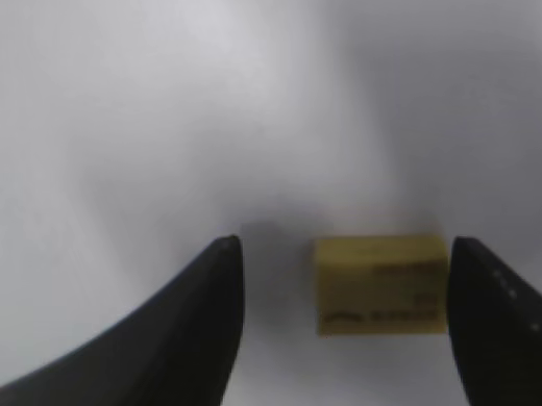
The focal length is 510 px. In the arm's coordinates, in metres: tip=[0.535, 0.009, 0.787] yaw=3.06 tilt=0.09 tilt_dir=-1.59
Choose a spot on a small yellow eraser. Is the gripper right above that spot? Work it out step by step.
Small yellow eraser: pixel (377, 284)
Spot straight below the gripper: (345, 279)
Offset right in the image ≈ 0.008 m
Offset up in the image ≈ -0.001 m
Image right, in the arm's axes = (cos(yaw), sin(yaw)) = (cos(3.06), sin(3.06)) = (-0.997, 0.082)
Image up, in the arm's axes = (-sin(yaw), cos(yaw)) = (-0.082, -0.997)
Move = offset right · image right + offset up · image up = 0.008 · (-0.997, 0.082) + (-0.001) · (-0.082, -0.997) = (-0.008, 0.002) m
New position = tip + move = (0.535, 0.009) + (-0.008, 0.002) = (0.527, 0.011) m
Length of the move = √((-0.008)² + 0.002²) = 0.008 m
Lined up (within 0.02 m)? 0.008 < 0.02, so yes
